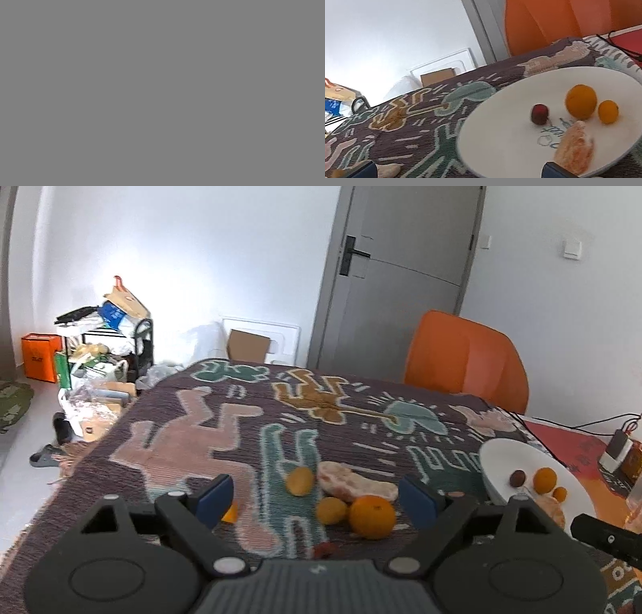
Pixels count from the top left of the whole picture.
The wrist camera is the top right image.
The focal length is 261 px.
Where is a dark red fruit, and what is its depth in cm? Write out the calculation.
Location: (539, 113)
Opposite edges: (539, 103), (539, 125)
Size in the image = 125 - 103 = 22 px
Actual size ~ 2.6 cm
Distance = focal length * actual size / size in the image = 261 * 2.6 / 22 = 30.8 cm
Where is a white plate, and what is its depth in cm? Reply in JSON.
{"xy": [495, 145], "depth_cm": 27.8}
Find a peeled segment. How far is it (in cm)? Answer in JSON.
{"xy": [575, 149], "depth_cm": 20.8}
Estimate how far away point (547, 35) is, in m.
0.747
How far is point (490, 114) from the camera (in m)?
0.320
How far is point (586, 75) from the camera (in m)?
0.298
